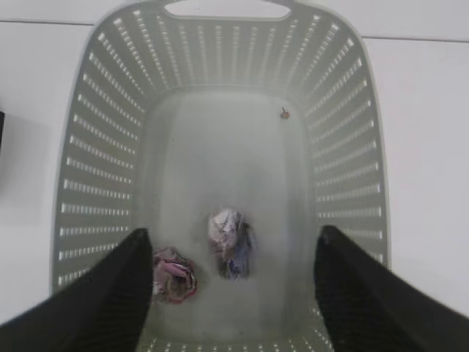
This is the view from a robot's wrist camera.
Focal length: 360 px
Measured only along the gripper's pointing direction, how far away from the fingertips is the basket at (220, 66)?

155 millimeters

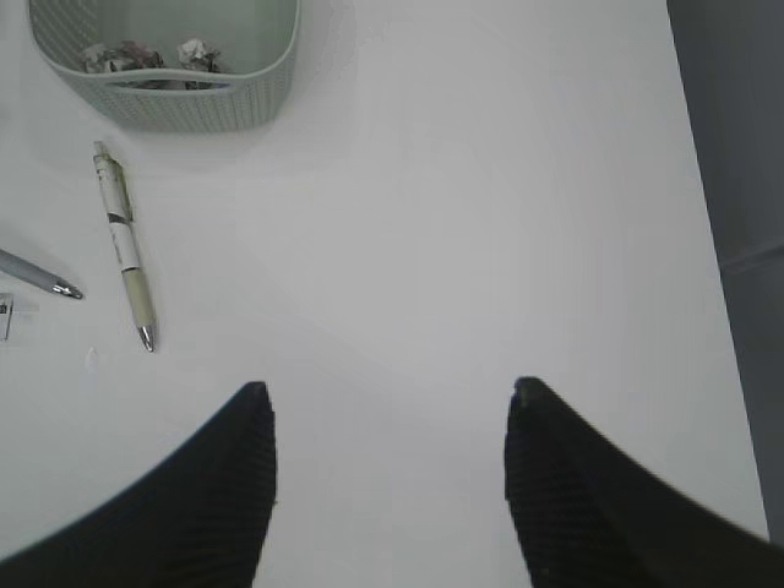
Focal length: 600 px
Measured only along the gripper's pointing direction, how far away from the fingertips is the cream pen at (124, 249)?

272 millimeters

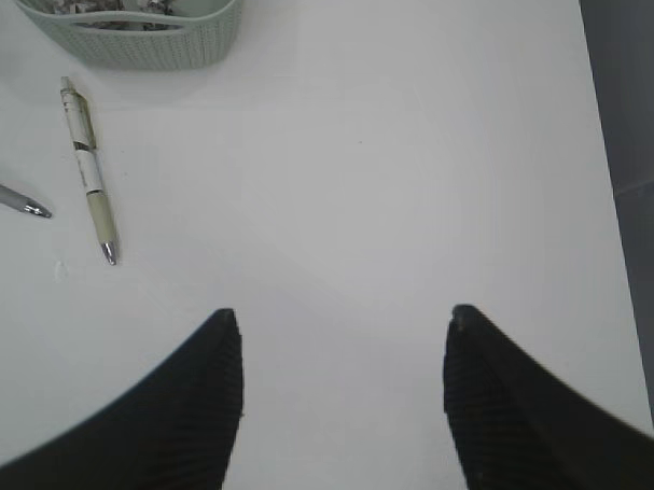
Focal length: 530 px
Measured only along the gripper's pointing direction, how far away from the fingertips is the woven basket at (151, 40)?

279 millimeters

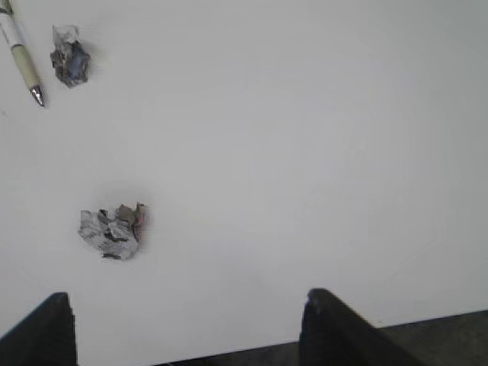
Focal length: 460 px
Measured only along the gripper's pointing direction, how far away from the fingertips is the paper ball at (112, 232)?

200 millimeters

